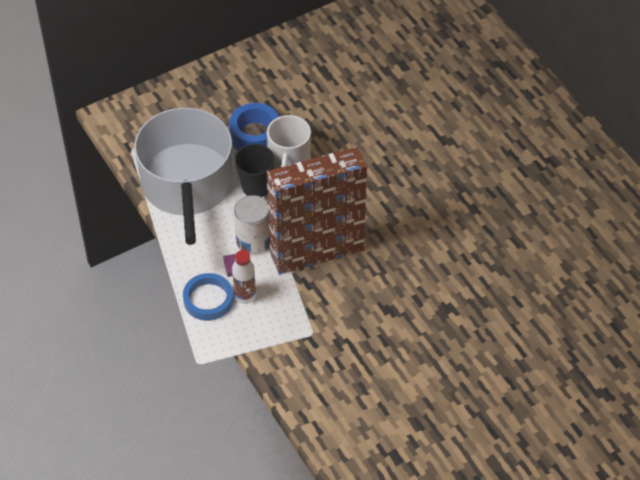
### i need the depth for the cup located at (x=254, y=168)
(in centimeters) Reply in plain English.
336 cm or so.

### What's the distance from my viewpoint to the spot at (x=283, y=425), in centimeters? Reply in plain English.
Approximately 302 cm.

### distance camera the mug located at (x=289, y=140)
(in centimeters) Reply in plain English.
341 cm or so.

### Guess how far the box located at (x=317, y=210) is from the lens. (in centimeters) Reply in plain English.
About 310 cm.

### how far is it the cup located at (x=254, y=168) to the spot at (x=334, y=163)
(in centimeters) Reply in plain English.
Just about 35 cm.

### Distance, the spot at (x=283, y=425) to the box located at (x=317, y=210), in centimeters? Reply in plain English.
~42 cm

### How far is it from the spot at (x=318, y=404) over to the mug located at (x=289, y=140), in centimeters? Reply in plain English.
64 cm

